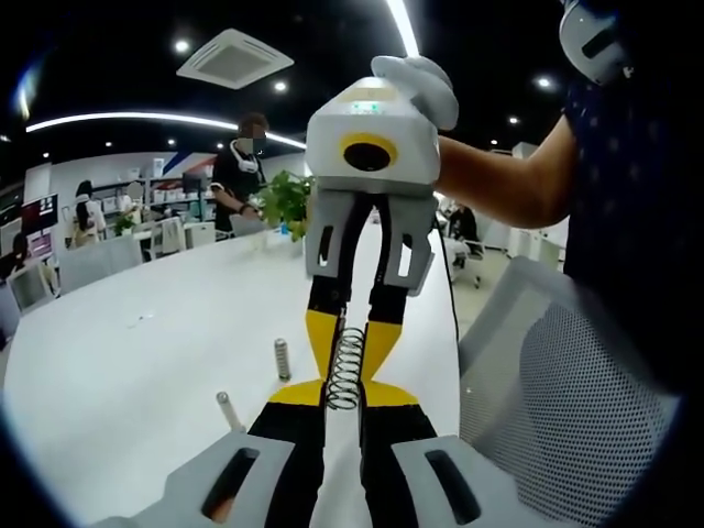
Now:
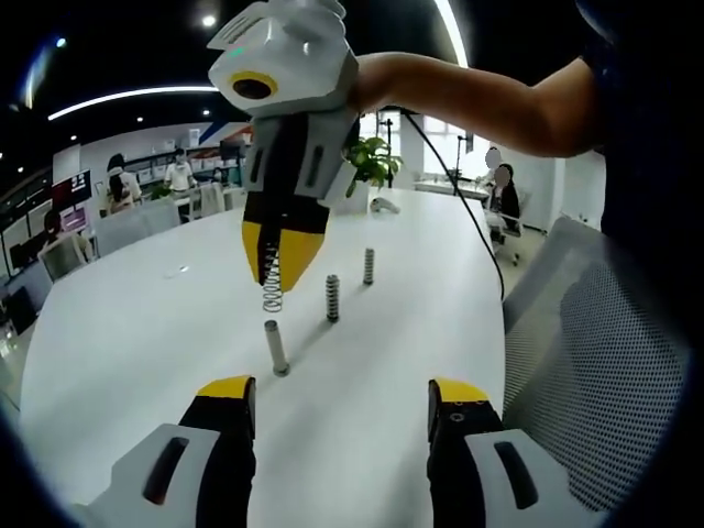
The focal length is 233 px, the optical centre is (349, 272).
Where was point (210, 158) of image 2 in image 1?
[173, 190]
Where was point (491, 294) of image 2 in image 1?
[445, 337]
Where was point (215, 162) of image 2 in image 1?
[177, 194]
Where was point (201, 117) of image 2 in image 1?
[167, 146]
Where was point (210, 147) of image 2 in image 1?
[173, 179]
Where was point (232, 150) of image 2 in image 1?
[193, 182]
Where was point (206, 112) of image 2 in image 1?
[171, 142]
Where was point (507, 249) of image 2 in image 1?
[468, 272]
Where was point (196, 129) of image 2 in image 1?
[160, 158]
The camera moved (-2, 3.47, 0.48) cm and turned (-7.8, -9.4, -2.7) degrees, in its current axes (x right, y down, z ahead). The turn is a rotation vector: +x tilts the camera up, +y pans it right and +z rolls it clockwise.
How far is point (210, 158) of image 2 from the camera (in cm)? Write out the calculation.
In image 1: (173, 190)
Lens distortion: too large to triangulate
Depth by eye: about 359.8 cm
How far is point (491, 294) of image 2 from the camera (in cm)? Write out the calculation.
In image 1: (445, 337)
Lens distortion: too large to triangulate
Depth by eye: about 32.9 cm
